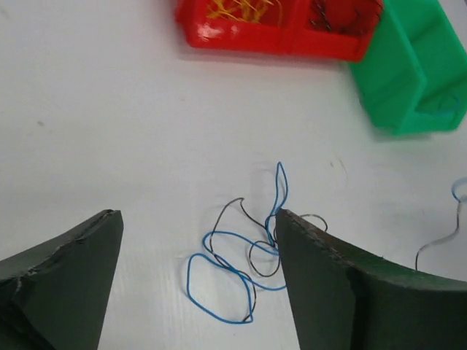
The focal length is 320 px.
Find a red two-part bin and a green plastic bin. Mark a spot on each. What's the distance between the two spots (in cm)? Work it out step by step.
Red two-part bin: at (286, 34), depth ≈ 35.0 cm
Green plastic bin: at (419, 83), depth ≈ 34.7 cm
Offset in the image plane ≈ 15.9 cm
Depth offset = 35.0 - 34.7 = 0.3 cm
Distance = √(offset in the image plane² + depth offset²) = √(15.9² + 0.3²) = 15.9 cm
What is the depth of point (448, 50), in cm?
41.2
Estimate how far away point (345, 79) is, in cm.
42.7
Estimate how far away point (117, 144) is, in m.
0.289
